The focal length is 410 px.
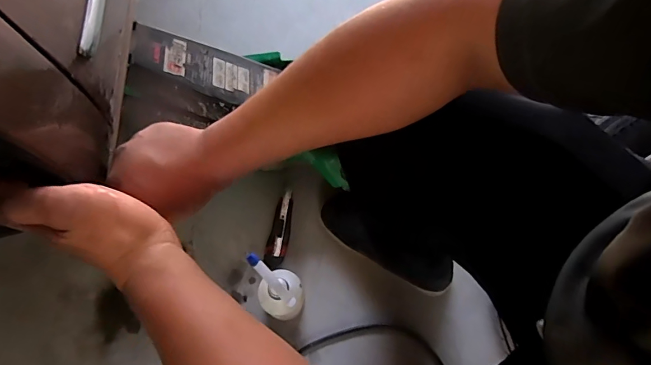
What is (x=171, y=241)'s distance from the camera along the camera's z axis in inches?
12.55

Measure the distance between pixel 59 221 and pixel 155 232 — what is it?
0.06 metres

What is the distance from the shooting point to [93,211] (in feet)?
0.94

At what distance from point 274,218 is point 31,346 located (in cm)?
47.8

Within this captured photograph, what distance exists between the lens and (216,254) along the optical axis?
2.668 feet

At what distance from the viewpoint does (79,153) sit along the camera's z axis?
0.39 meters

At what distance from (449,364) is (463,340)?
5.1 centimetres

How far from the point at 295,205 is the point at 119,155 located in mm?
476

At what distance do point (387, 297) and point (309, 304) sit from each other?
0.487 feet

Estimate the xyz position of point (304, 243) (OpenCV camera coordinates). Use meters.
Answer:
(-0.040, 0.121, 0.811)

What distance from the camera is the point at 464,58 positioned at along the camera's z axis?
276 mm

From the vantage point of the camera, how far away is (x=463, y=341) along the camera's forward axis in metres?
0.78

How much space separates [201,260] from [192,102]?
1.015 ft

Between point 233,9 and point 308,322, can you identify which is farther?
point 233,9

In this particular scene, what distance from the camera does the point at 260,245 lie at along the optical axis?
825mm

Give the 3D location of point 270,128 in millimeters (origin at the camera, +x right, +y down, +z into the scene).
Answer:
(-47, -46, 354)

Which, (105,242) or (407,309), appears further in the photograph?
(407,309)

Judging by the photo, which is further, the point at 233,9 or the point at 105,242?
the point at 233,9

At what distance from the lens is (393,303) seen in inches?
30.94

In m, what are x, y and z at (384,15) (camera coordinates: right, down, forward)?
(0.043, -0.121, 0.292)

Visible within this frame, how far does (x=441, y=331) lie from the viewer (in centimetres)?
78.5

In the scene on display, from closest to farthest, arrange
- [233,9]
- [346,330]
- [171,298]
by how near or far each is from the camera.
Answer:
[171,298] → [346,330] → [233,9]

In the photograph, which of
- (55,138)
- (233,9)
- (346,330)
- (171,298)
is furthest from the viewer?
(233,9)
